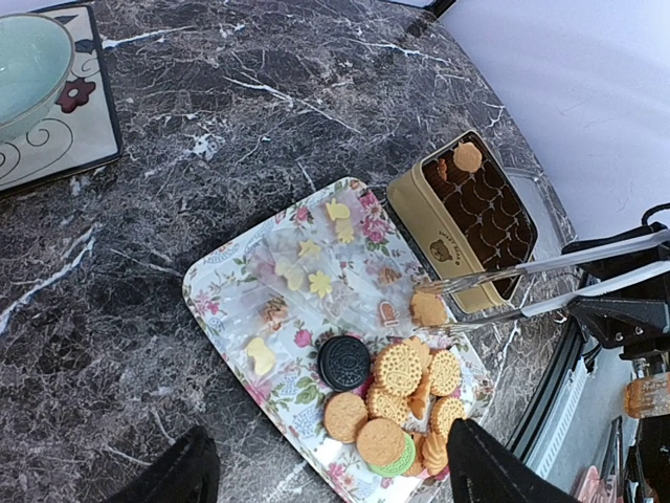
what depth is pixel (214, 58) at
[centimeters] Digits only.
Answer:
33.6
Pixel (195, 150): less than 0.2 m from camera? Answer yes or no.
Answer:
no
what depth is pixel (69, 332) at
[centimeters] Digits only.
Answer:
19.8
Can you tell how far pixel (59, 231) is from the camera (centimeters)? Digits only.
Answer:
21.3
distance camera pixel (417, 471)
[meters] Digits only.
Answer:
0.279
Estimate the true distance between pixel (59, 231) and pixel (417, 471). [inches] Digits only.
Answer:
14.1
